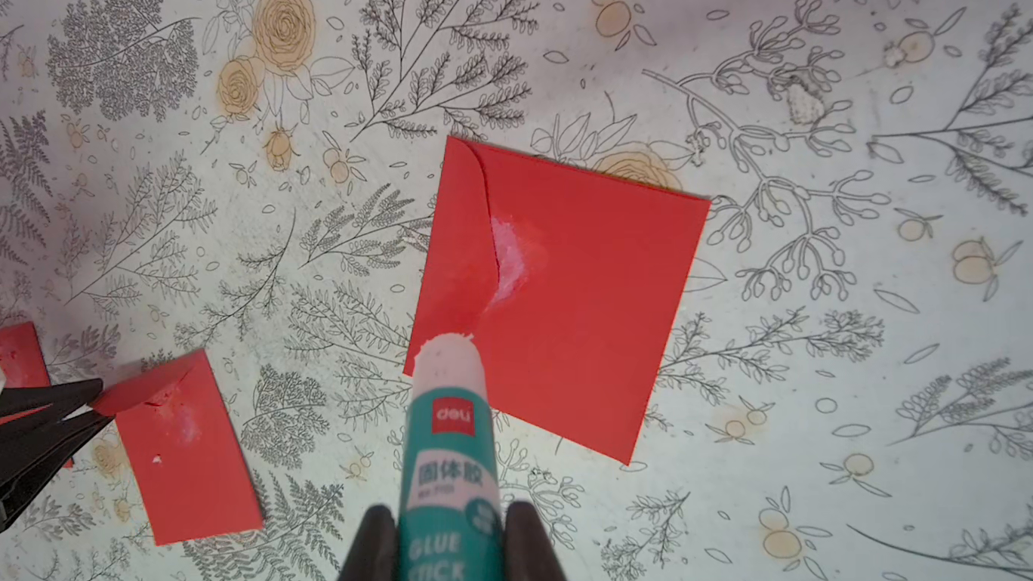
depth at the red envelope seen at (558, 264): 22.0 centimetres
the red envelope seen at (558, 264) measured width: 11.0 centimetres
